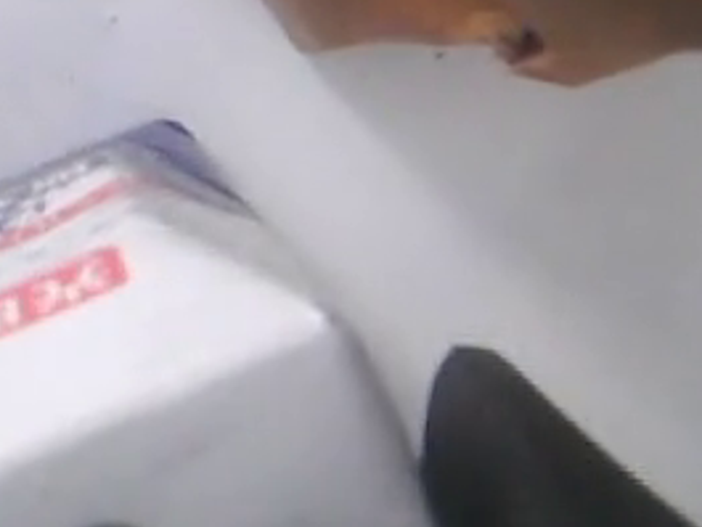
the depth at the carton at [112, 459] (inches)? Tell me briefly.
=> Maybe 3.3 in.
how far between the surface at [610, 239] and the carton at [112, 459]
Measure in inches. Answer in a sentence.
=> It comes to 5.3 in.
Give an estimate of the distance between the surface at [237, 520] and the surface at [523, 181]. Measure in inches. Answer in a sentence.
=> The distance is about 4.8 in.
